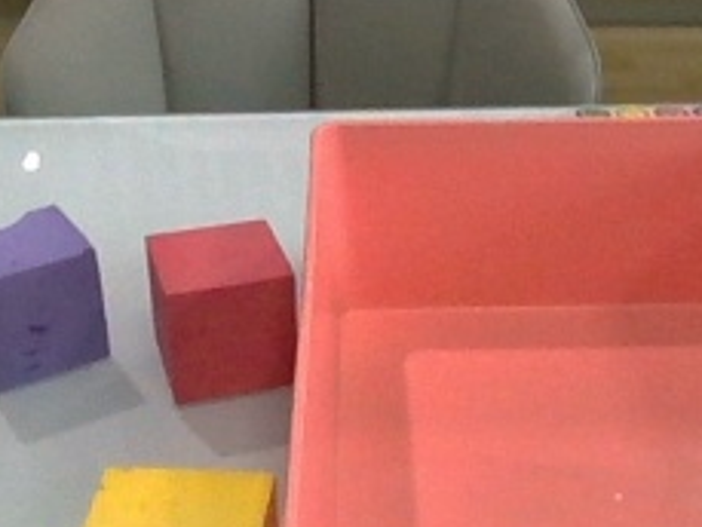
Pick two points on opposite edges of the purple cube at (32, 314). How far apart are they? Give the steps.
Actual size ≈ 7.3 cm
Opposite edges: (10, 225), (48, 374)
Apparent size = sqrt((48 - 10)^2 + (374 - 225)^2) = 154 px
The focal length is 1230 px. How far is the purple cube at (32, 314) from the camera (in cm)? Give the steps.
Depth = focal length * actual size / apparent size = 1230 * 7.3 / 154 = 58.3 cm
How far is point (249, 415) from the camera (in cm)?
55.9
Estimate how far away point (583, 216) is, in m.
0.608
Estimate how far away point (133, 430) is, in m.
0.553
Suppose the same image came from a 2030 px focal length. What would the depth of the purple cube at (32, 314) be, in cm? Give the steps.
Depth = focal length * actual size / apparent size = 2030 * 7.3 / 154 = 96.2 cm
